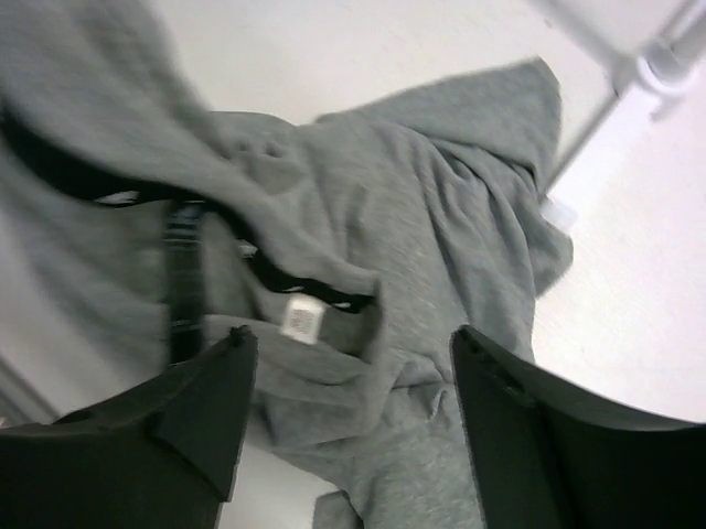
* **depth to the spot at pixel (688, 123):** 37.7 cm.
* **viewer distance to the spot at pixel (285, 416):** 21.8 cm.
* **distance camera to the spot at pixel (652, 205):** 35.0 cm.
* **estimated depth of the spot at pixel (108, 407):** 8.1 cm.
